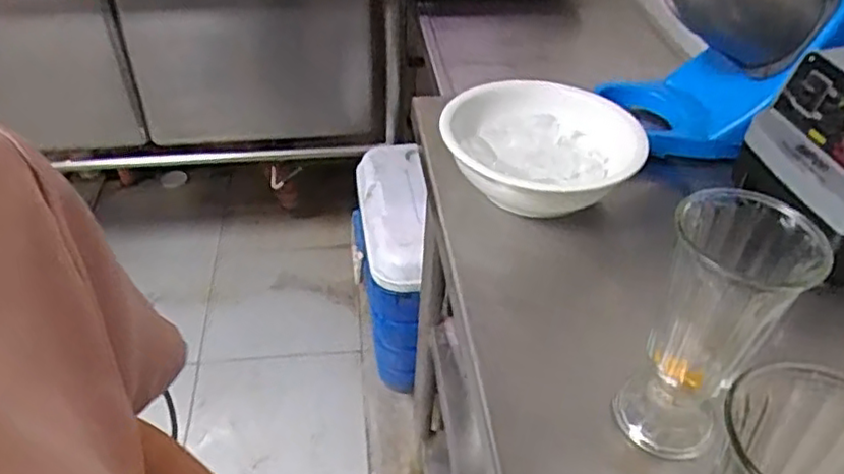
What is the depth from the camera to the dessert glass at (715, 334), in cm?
46.2
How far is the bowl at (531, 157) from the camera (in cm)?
72.3
